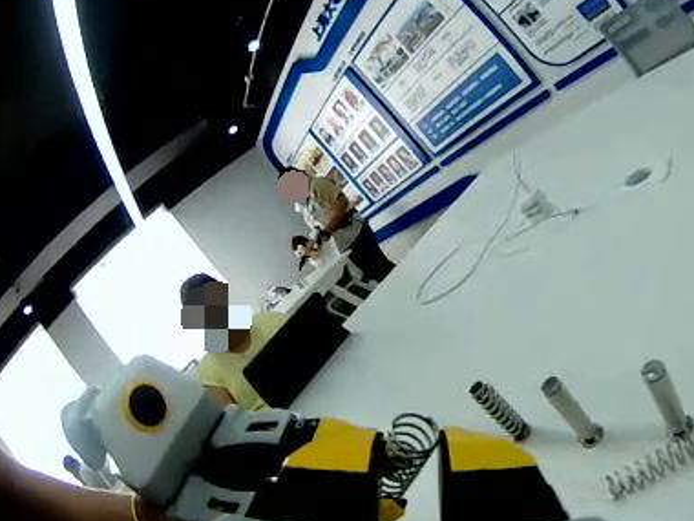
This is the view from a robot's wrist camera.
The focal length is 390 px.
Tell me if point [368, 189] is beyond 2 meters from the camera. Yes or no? yes
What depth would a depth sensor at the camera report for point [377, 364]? 0.56 meters
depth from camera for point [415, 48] 2.36 meters
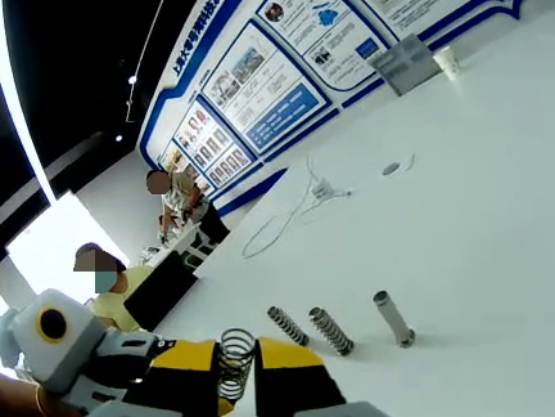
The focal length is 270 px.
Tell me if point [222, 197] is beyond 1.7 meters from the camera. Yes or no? yes
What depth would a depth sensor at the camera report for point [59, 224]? 3.44 meters
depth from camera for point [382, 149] 0.59 meters
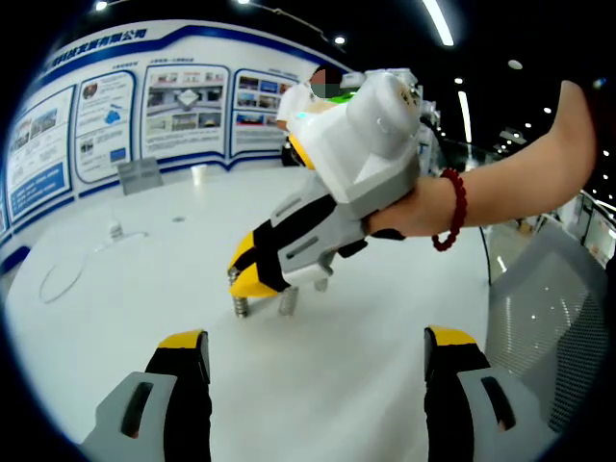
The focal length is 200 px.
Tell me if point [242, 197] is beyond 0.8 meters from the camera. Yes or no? no
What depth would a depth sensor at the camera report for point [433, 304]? 0.22 meters
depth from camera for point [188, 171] 1.79 meters
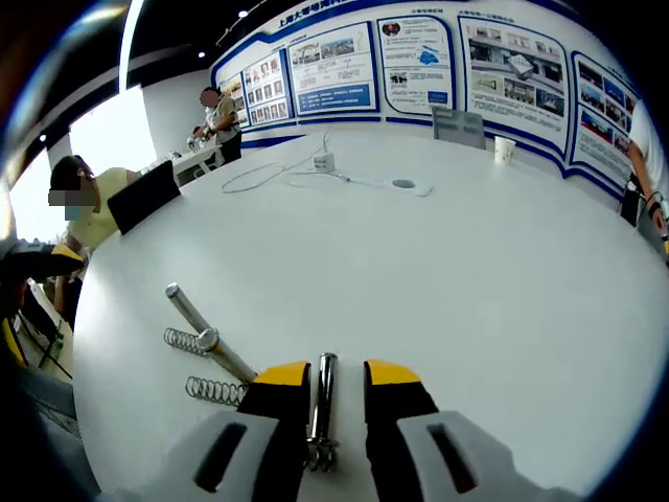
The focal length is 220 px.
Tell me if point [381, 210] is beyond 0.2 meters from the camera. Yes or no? yes
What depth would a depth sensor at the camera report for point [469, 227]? 0.24 meters
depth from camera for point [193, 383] 0.12 meters
